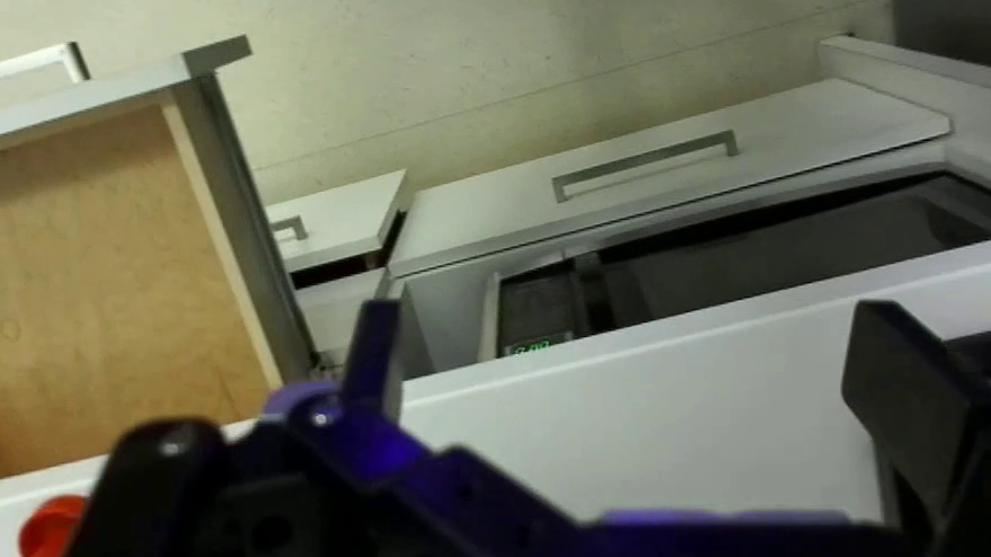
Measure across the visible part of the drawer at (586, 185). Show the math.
Physical size: about 69.9 cm
Edges: (400, 234), (905, 102)
Apparent size = sqrt((905 - 400)^2 + (234 - 102)^2) = 522 px
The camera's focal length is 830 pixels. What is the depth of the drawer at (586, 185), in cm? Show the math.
Depth = focal length * physical size / apparent size = 830 * 69.9 / 522 = 111.1 cm
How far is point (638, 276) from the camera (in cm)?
87.3
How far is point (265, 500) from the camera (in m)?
0.11
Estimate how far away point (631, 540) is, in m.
0.09
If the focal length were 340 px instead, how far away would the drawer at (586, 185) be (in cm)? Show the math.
Depth = focal length * physical size / apparent size = 340 * 69.9 / 522 = 45.5 cm
